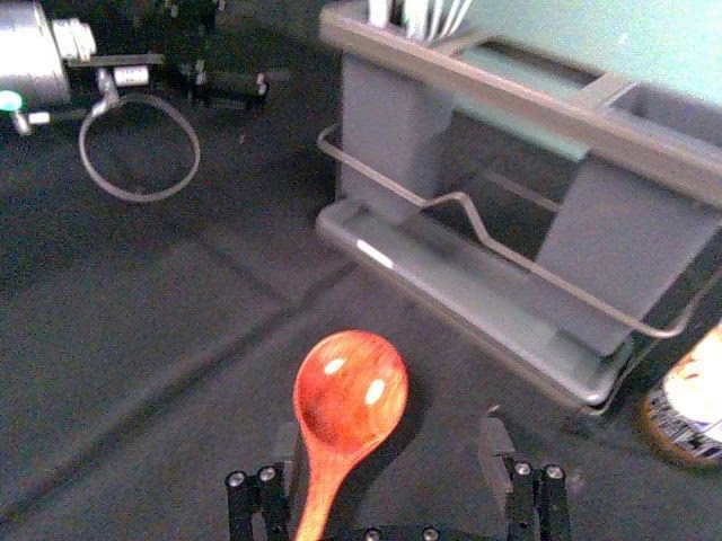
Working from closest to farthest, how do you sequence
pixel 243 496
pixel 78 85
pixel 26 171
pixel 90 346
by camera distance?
pixel 243 496, pixel 90 346, pixel 78 85, pixel 26 171

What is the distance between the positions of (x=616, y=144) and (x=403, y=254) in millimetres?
183

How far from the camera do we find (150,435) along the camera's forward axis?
0.24 metres

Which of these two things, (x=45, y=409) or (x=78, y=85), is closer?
(x=45, y=409)

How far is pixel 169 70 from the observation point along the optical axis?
31.2 cm

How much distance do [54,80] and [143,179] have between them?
4.49 inches

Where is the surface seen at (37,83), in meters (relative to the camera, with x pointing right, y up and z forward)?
(-0.209, 0.122, 0.285)

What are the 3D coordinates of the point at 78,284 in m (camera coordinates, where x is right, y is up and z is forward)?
(-0.201, -0.009, 0.315)

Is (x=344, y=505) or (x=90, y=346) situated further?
(x=90, y=346)

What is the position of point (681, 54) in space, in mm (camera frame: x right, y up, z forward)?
(436, 295, 598)

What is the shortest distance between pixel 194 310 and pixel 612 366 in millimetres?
270

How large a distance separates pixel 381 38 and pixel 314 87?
340 millimetres

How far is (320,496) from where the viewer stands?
0.674 feet

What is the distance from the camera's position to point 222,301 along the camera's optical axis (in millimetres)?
311

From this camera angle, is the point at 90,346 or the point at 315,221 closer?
the point at 90,346

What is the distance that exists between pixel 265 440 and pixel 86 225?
0.24 meters

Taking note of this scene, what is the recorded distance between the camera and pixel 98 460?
23.4 cm

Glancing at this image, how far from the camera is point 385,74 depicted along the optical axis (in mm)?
249

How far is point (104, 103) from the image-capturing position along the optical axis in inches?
11.49

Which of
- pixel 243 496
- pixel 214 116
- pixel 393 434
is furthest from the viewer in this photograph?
pixel 214 116

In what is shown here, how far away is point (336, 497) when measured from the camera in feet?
0.75

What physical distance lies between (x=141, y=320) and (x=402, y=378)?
18.0 cm

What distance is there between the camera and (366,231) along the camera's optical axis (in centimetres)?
35.3
